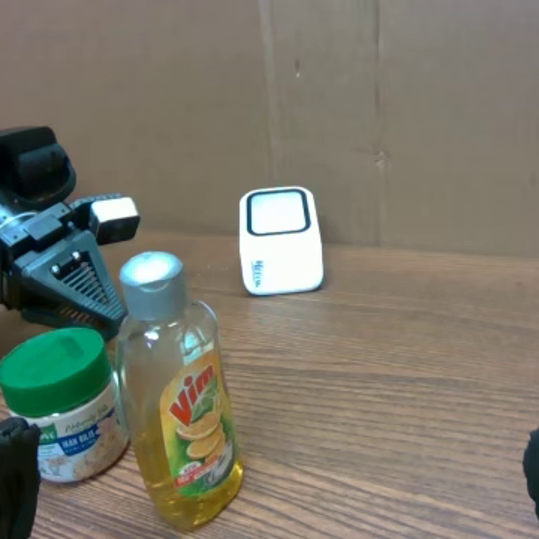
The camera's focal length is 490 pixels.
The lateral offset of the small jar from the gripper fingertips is 15cm left.
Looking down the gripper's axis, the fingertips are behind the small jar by 17cm.
